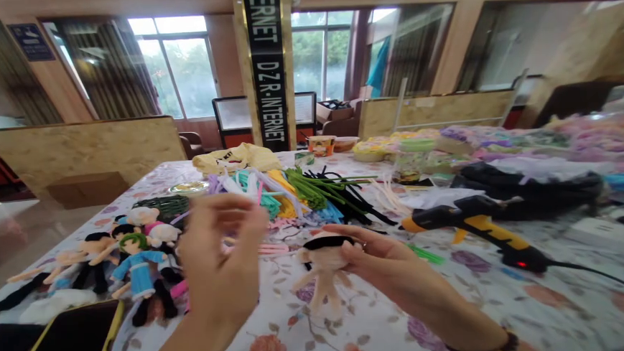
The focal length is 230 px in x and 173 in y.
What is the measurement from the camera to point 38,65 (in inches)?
68.44

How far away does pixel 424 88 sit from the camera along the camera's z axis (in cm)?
314.0

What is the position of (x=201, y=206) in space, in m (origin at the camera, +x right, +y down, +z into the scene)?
(-0.072, 0.027, 0.138)

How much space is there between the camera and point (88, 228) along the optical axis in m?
0.465

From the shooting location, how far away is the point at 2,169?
2.374 m

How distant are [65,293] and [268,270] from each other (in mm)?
290

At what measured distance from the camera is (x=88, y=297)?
0.243m

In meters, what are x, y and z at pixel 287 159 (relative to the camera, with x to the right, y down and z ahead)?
(-0.122, -0.098, 1.114)

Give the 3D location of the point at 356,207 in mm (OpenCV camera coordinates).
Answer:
(91, 94, 504)

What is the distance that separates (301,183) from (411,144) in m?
0.341

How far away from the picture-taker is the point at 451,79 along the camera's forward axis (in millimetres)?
2861

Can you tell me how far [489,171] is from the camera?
0.527 m

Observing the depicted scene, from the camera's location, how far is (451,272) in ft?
1.143

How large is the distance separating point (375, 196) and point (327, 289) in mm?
434

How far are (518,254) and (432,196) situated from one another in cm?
21.2

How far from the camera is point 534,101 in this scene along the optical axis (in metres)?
3.509

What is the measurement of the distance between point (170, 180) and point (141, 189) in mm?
123

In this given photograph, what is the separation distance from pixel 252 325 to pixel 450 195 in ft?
1.543
